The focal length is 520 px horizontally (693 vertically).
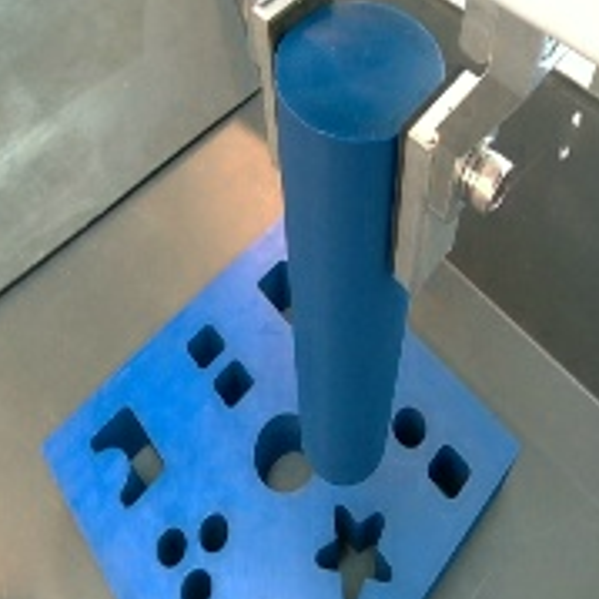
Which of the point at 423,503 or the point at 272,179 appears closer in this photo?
the point at 423,503

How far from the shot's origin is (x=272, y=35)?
0.125m

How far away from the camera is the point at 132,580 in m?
0.311

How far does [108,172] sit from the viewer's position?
515mm

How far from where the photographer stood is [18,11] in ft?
1.539

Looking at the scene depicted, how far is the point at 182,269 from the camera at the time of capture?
476 millimetres

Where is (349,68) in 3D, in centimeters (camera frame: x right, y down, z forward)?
(1.2, -4.0, 11.9)

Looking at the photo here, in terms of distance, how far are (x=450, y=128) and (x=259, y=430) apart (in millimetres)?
265

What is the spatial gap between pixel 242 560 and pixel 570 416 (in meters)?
0.256

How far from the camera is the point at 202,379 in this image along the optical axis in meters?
0.368

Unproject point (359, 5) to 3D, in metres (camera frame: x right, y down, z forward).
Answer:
(0.015, -0.055, 0.129)

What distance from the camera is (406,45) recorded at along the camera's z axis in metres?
0.122

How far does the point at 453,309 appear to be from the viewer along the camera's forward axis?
0.435 m

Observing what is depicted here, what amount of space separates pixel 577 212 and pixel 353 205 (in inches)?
11.06

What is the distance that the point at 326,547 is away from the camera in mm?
312

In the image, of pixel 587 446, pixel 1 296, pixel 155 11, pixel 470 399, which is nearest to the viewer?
pixel 470 399

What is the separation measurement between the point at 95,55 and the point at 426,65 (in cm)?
46.6

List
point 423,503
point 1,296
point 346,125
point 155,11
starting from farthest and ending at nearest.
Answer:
1. point 155,11
2. point 1,296
3. point 423,503
4. point 346,125

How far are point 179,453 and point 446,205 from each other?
27.3cm

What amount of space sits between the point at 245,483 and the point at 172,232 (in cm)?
23.0

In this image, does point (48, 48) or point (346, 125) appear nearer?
point (346, 125)

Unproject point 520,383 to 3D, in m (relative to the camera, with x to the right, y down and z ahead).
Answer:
(0.174, 0.049, 0.400)

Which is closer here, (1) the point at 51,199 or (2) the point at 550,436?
(2) the point at 550,436
